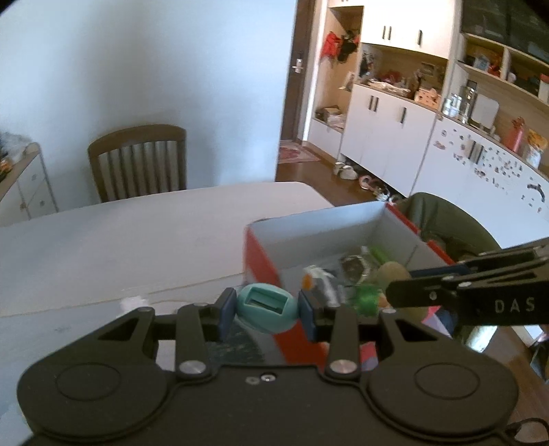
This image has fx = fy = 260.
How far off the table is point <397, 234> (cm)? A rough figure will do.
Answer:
7 centimeters.
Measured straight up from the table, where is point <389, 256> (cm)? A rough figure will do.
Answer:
2 centimeters.
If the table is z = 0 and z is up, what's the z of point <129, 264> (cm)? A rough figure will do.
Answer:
0 centimeters.
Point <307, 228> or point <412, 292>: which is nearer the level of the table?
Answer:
Point <307, 228>.
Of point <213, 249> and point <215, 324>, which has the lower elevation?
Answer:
Point <213, 249>.
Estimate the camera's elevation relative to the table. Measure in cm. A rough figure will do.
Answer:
32 centimeters.
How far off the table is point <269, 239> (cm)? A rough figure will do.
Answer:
8 centimeters.
